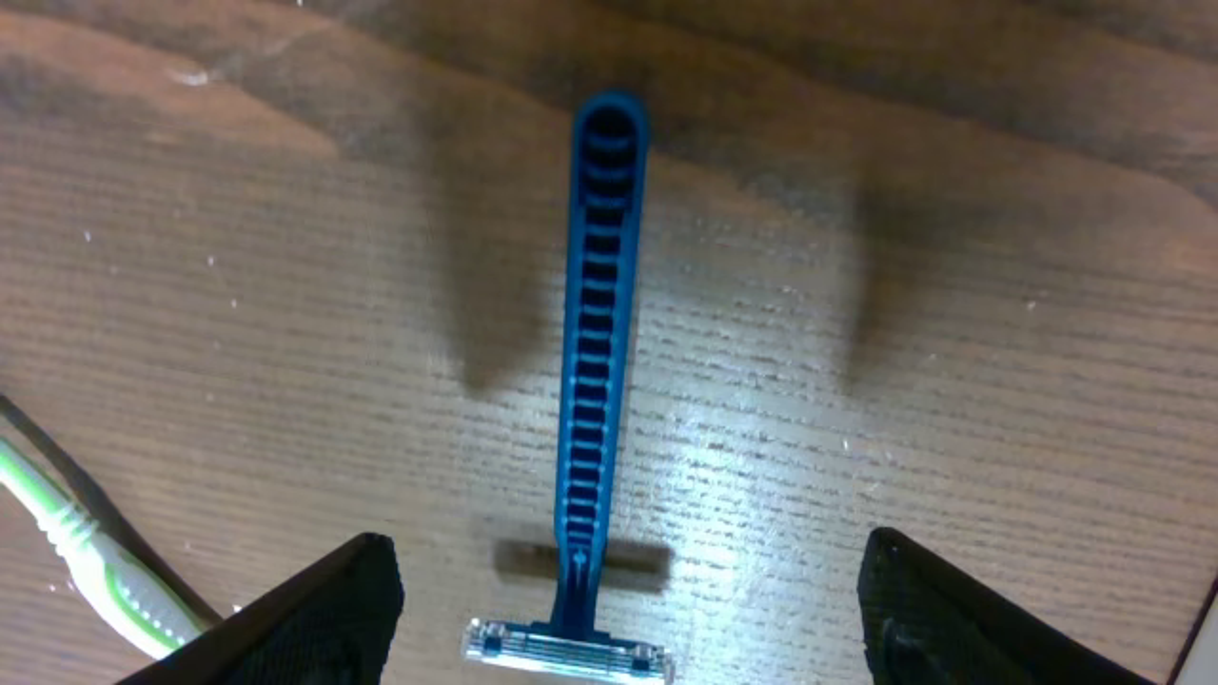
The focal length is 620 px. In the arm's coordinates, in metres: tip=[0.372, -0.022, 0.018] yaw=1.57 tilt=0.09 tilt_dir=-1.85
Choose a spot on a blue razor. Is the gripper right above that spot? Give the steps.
Blue razor: pixel (556, 645)
Spot straight below the gripper: (619, 469)
Gap right in the image ≈ -0.012 m
Gap up in the image ≈ -0.041 m
Image right, in the arm's axes = (cos(yaw), sin(yaw)) = (cos(1.57), sin(1.57)) = (0.001, 1.000)
Image up, in the arm's axes = (-sin(yaw), cos(yaw)) = (-1.000, 0.001)
Move = gap right × image right + gap up × image up = -0.012 × (0.001, 1.000) + (-0.041) × (-1.000, 0.001) = (0.041, -0.012) m
Goal = tip + move = (0.372, -0.022) + (0.041, -0.012) = (0.413, -0.034) m
Distance to move = √(0.041² + (-0.012)²) = 0.043 m
Lined up (within 0.02 m)? 0.043 ≥ 0.02, so no
